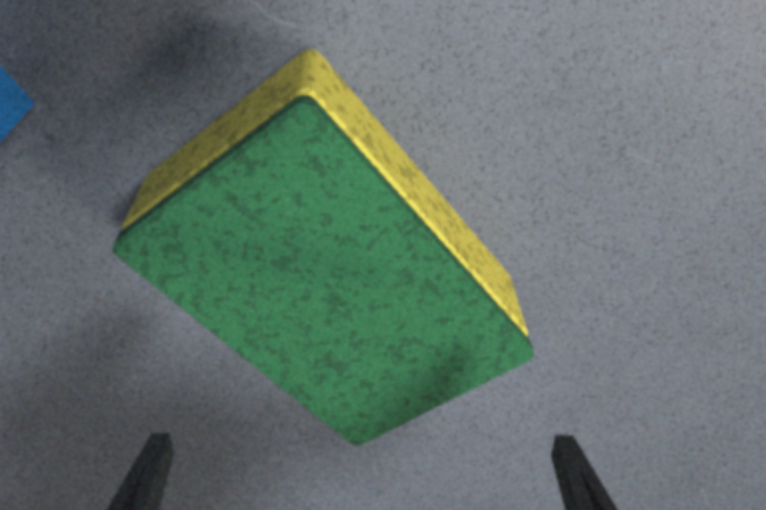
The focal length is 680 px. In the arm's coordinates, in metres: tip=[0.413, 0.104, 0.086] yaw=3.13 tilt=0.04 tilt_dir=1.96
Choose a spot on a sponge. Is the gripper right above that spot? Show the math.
Sponge: pixel (326, 256)
Going straight down, the gripper lands at: (358, 297)
Gap right in the picture ~ -0.007 m
Gap up in the picture ~ 0.012 m
Picture right, in the arm's axes = (cos(yaw), sin(yaw)) = (cos(3.13), sin(3.13)) = (-1.000, 0.012)
Picture up, in the arm's axes = (-sin(yaw), cos(yaw)) = (-0.012, -1.000)
Move = gap right * picture right + gap up * picture up = -0.007 * (-1.000, 0.012) + 0.012 * (-0.012, -1.000) = (0.007, -0.012) m
Goal = tip + move = (0.413, 0.104) + (0.007, -0.012) = (0.420, 0.092) m
Distance to move = sqrt(0.007**2 + (-0.012)**2) = 0.014 m
Lined up (within 0.02 m)? 0.014 < 0.02, so yes
